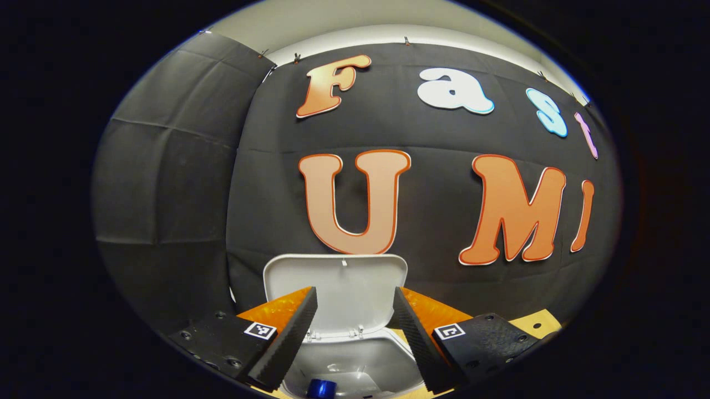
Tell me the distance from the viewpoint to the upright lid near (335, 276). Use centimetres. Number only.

23.4

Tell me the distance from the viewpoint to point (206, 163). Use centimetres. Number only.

48.6

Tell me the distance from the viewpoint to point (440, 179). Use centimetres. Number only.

43.5

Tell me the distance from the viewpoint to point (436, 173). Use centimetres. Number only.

43.9

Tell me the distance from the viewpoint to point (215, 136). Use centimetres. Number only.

50.4

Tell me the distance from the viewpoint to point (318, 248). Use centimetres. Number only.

57.5

